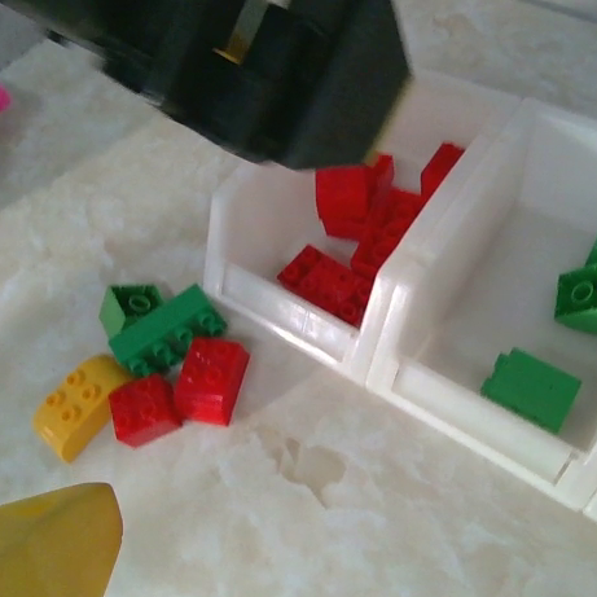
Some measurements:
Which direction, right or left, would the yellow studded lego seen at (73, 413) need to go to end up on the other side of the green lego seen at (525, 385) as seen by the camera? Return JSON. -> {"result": "right"}
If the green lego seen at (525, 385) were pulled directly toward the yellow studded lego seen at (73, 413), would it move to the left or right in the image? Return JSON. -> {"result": "left"}
